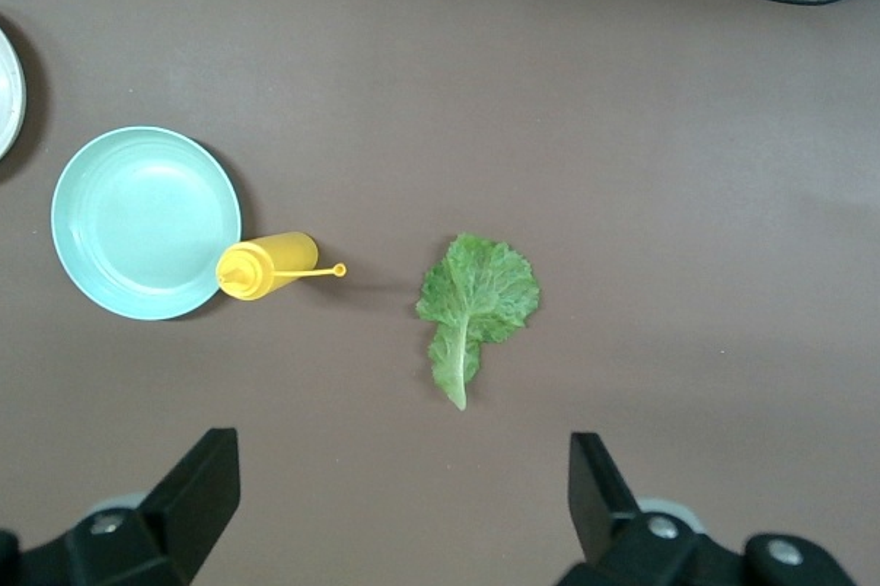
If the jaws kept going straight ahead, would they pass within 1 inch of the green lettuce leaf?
No
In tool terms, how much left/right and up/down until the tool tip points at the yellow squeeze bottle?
5.2 inches to the left / 0.2 inches up
